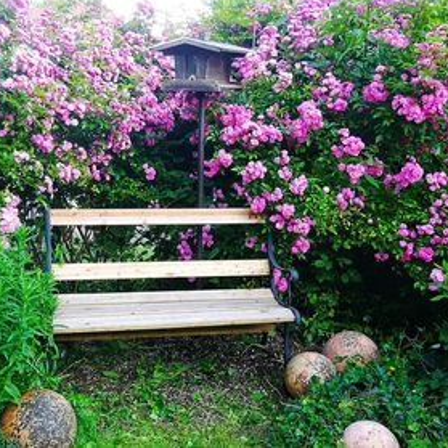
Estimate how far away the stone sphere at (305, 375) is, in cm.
354.2
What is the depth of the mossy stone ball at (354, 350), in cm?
379.5
